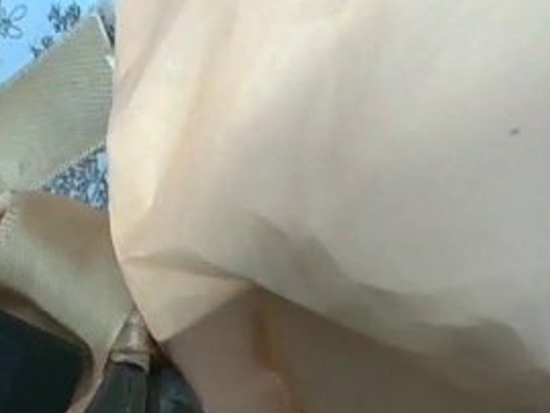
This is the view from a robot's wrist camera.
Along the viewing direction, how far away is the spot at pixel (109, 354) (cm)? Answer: Estimated at 14.4 cm.
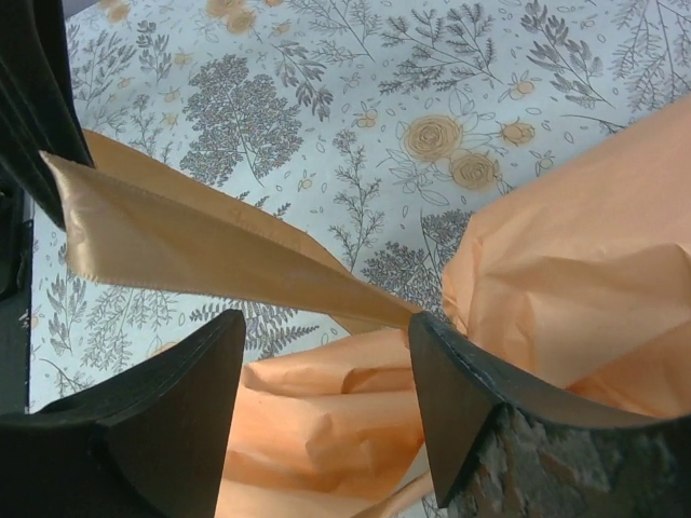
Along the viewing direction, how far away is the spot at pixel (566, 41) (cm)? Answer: Estimated at 33.1 cm.
